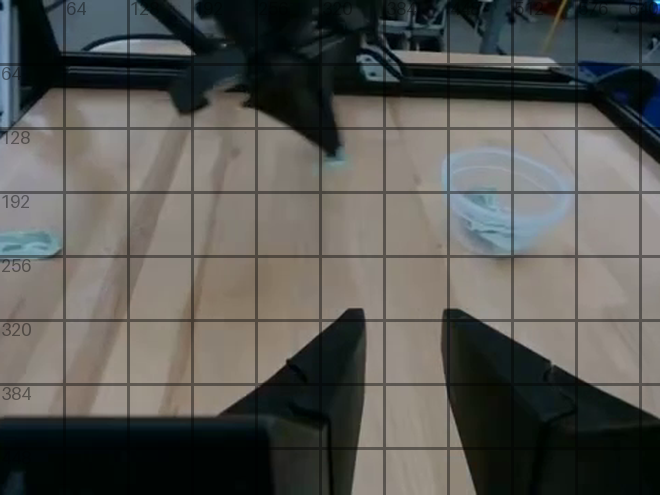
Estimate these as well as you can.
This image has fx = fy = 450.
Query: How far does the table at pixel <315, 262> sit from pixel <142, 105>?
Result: 0.333m
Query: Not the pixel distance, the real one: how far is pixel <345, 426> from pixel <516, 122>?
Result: 0.569m
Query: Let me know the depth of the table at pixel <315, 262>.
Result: 0.350m
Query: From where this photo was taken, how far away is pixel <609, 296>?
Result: 0.333m
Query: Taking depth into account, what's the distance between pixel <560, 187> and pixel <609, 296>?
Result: 0.095m
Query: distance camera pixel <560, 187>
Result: 0.355m
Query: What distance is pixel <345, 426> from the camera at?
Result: 0.071m
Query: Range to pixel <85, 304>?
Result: 0.311m
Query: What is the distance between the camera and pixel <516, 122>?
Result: 0.553m
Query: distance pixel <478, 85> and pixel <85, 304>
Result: 0.523m
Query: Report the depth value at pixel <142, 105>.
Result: 0.537m
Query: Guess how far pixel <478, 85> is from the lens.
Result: 0.587m
